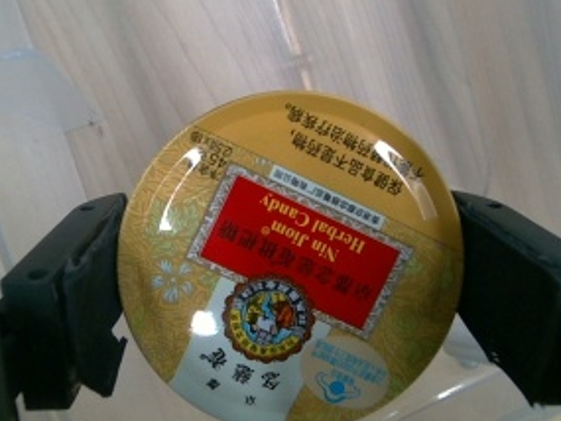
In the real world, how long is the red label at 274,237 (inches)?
Best guess, 1.3in.
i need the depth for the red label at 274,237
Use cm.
Depth: 8.1cm.
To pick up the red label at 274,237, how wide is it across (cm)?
1.3cm, roughly.
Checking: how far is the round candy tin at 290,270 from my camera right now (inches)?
Close to 3.2in.
